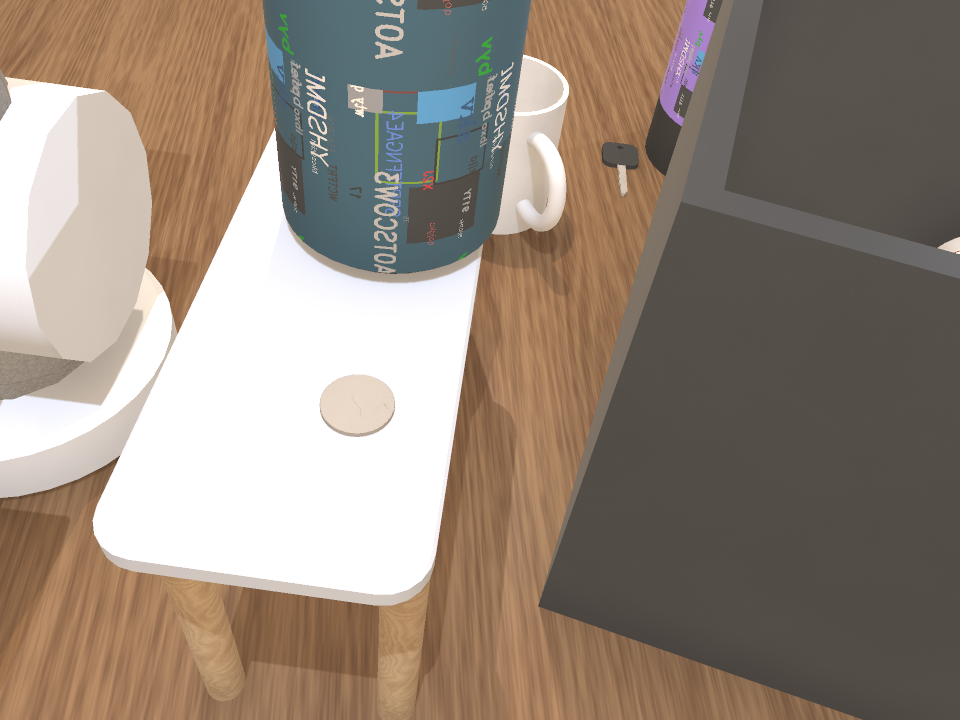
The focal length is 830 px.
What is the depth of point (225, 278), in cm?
25.8
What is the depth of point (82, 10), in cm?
64.3
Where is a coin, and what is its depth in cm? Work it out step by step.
Pixel: (357, 405)
Edges: (320, 405), (394, 405)
Apparent size = 394 - 320 = 74 px
Real size ≈ 2.0 cm
Depth = focal length * real size / apparent size = 830 * 2.0 / 74 = 22.4 cm
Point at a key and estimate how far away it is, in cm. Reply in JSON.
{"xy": [620, 160], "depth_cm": 57.8}
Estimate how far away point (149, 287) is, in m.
0.412
